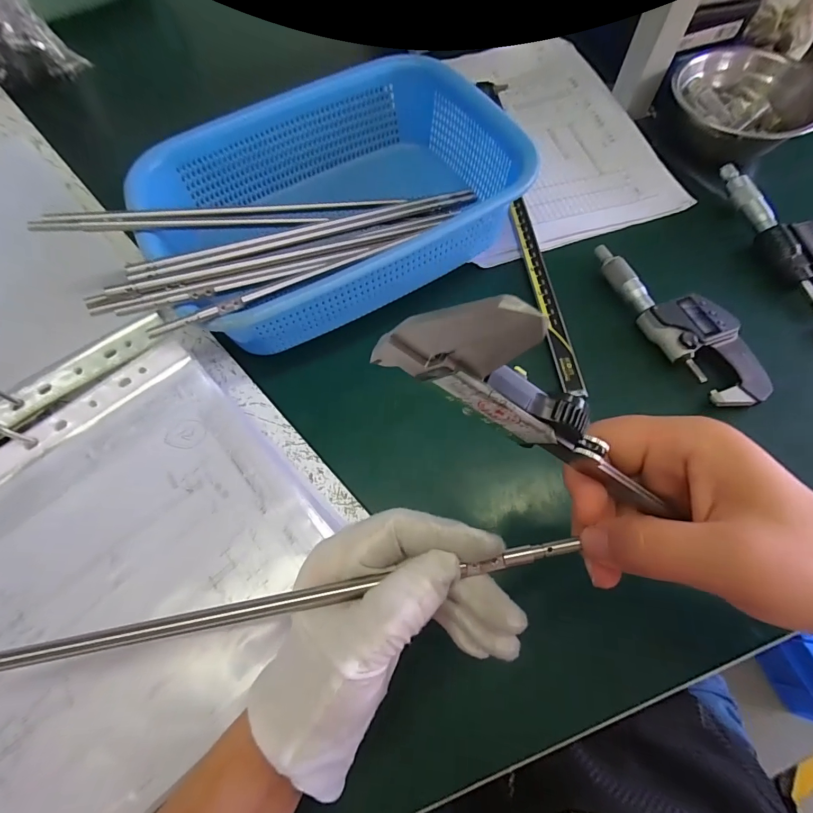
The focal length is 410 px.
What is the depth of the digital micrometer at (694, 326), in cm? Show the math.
Endpoints: (603, 244), (761, 402)
Real span ~ 17.1 cm
Span in pixels = sqrt((761 - 603)**2 + (402 - 244)**2) = 223 px
Depth = focal length * real span / span in pixels = 410 * 17.1 / 223 = 31.4 cm
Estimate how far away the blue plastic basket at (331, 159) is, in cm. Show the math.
Endpoints: (149, 259), (505, 113)
Real span ~ 31.9 cm
Span in pixels = sqrt((505 - 149)**2 + (259 - 113)**2) = 385 px
Depth = focal length * real span / span in pixels = 410 * 31.9 / 385 = 34.0 cm
